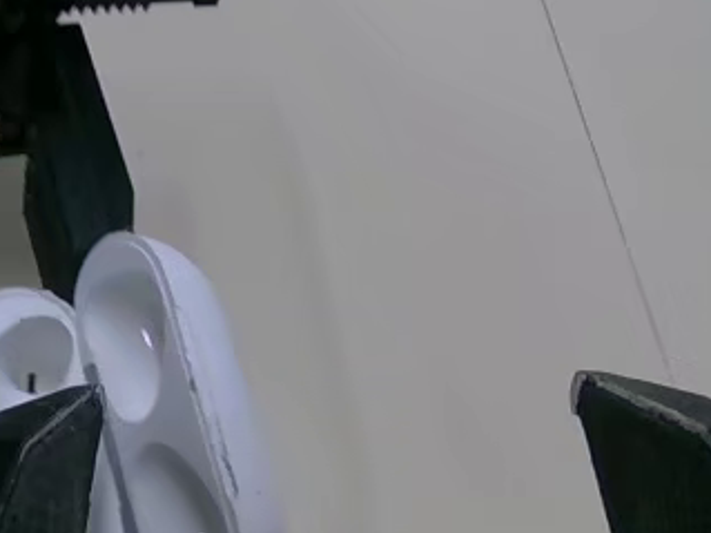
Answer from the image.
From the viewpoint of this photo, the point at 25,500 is 2.8in away.
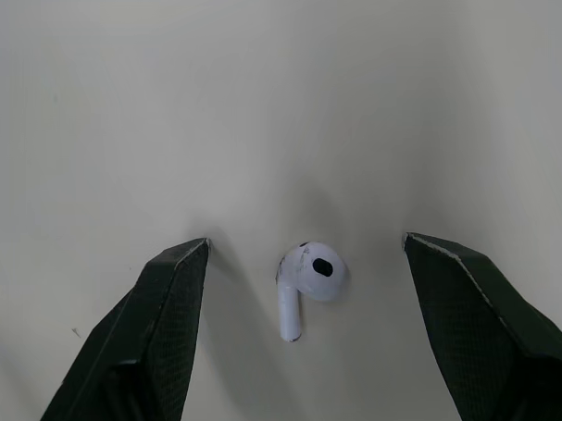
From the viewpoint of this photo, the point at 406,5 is 3.5in away.
